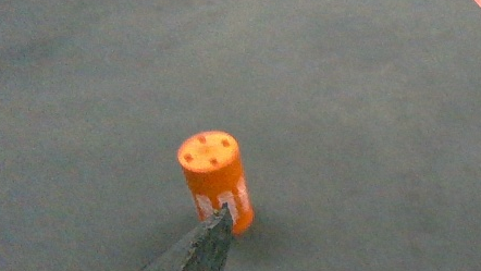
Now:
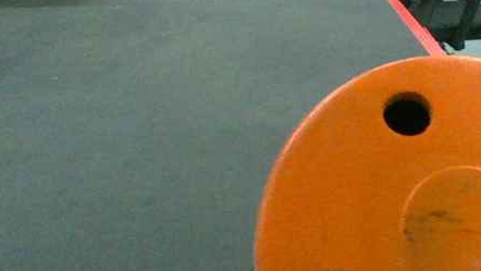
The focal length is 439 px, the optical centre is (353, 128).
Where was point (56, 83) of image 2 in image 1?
[108, 65]
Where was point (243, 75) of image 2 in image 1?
[305, 58]
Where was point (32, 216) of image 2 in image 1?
[105, 227]
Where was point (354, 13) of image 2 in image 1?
out of view
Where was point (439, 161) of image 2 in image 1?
out of view
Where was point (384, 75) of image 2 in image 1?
moved
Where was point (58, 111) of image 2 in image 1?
[115, 99]
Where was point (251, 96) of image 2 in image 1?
[319, 84]
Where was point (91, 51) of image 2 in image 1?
[140, 28]
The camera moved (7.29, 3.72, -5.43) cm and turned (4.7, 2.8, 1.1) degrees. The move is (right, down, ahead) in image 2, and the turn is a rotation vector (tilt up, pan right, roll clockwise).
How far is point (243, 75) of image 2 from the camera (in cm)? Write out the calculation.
In image 1: (305, 58)
Lens distortion: small
Corrected for the turn = (305, 58) rotated by (-4.7, -2.8, -1.1) degrees = (283, 95)
Disparity in x = 283 - 243 = 40 px
Pixels from centre = 283 - 353 = -70 px
Depth = (focal length · move right - pixels from centre · move ahead) / disparity = (439 · 7.29 - (-70) · (-5.43)) / 40 = (3200.31 - 380.1) / 40 = 2820.21 / 40 = 70.5 cm
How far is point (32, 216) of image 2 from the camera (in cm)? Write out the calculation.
In image 1: (105, 227)
Lens distortion: small
Corrected for the turn = (105, 227) rotated by (-4.7, -2.8, -1.1) degrees = (72, 275)
Disparity in y = 275 - 216 = 59 px
Pixels from centre = 275 - 128 = 147 px
Depth = (focal length · move down - pixels from centre · move ahead) / disparity = (439 · 3.72 - 147 · (-5.43)) / 59 = (1633.08 - (-798.21)) / 59 = 2431.29 / 59 = 41.2 cm
